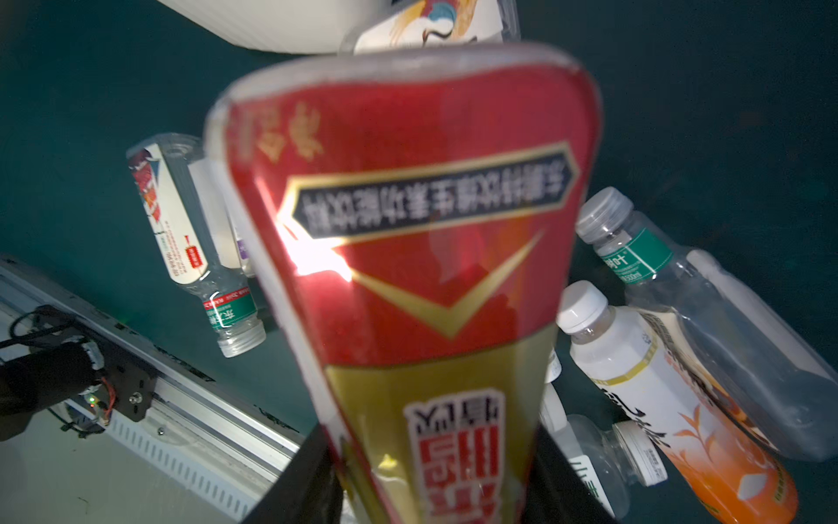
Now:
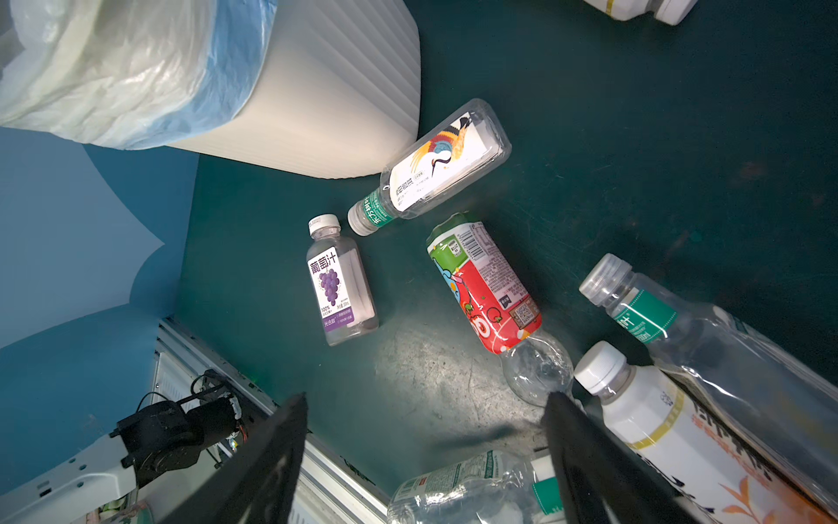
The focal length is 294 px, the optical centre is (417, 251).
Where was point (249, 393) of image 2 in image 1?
[116, 336]
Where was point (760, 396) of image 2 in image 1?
[732, 334]
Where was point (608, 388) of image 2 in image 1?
[587, 328]
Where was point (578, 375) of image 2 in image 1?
[560, 314]
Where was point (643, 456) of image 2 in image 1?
[609, 391]
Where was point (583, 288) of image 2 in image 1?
[579, 223]
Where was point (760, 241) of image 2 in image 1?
[736, 192]
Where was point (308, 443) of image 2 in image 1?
[208, 392]
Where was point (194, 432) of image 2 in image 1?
[17, 394]
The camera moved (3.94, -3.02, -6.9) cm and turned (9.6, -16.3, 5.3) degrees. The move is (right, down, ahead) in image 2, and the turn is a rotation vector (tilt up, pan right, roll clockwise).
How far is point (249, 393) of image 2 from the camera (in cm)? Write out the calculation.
Match in image 1: (116, 336)
Lens distortion: small, but non-square pixels can throw off triangulation
Depth by eye ≈ 51.2 cm
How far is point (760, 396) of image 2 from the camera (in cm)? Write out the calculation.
Match in image 1: (732, 334)
Lens distortion: small, but non-square pixels can throw off triangulation
Depth by eye ≈ 18.6 cm
